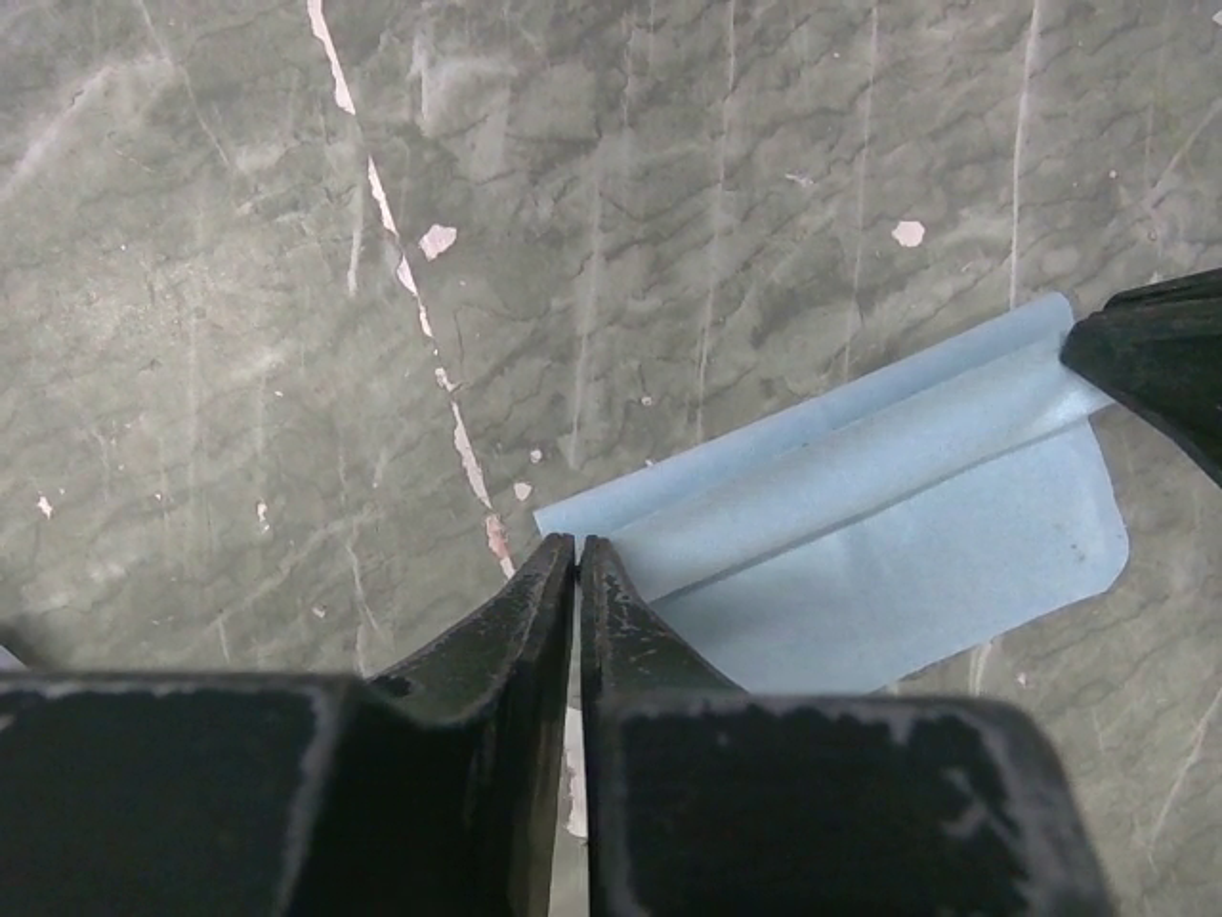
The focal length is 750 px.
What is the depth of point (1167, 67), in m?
0.18
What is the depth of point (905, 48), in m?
0.18
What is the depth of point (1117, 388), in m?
0.15
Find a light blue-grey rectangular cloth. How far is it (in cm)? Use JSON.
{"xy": [919, 511], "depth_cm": 18.1}
